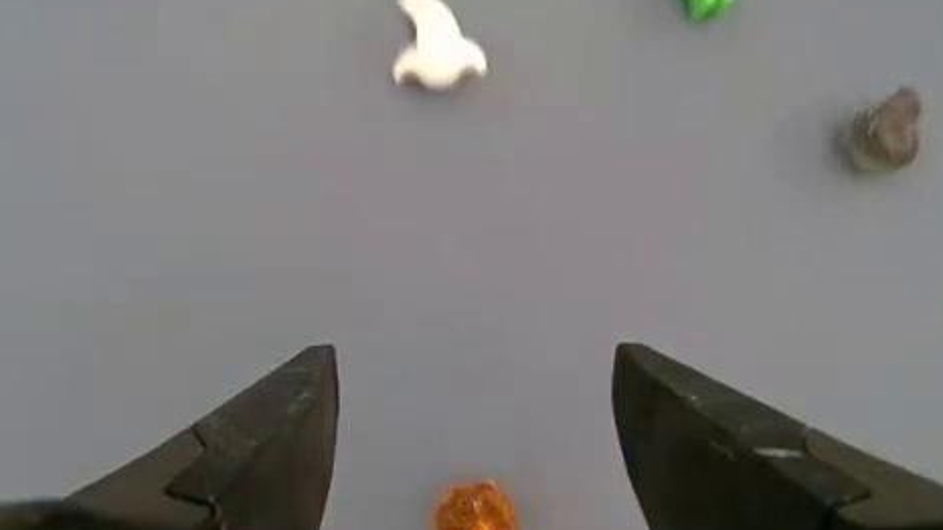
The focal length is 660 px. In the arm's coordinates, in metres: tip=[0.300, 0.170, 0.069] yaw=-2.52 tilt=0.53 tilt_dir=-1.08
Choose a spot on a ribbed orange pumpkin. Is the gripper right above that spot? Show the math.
Ribbed orange pumpkin: at (476, 522)
Where the gripper would land: (426, 388)
Error right in the picture ≈ 0.011 m
Error up in the picture ≈ -0.035 m
Picture right, in the arm's axes = (cos(yaw), sin(yaw)) = (cos(-2.52), sin(-2.52)) = (-0.813, -0.582)
Picture up, in the arm's axes = (-sin(yaw), cos(yaw)) = (0.582, -0.813)
Move = error right × picture right + error up × picture up = 0.011 × (-0.813, -0.582) + (-0.035) × (0.582, -0.813) = (-0.029, 0.022) m
Target = tip + move = (0.300, 0.170) + (-0.029, 0.022) = (0.271, 0.192) m
Distance to move = √((-0.029)² + 0.022²) = 0.036 m
Lined up (within 0.02 m)? 0.036 ≥ 0.02, so no
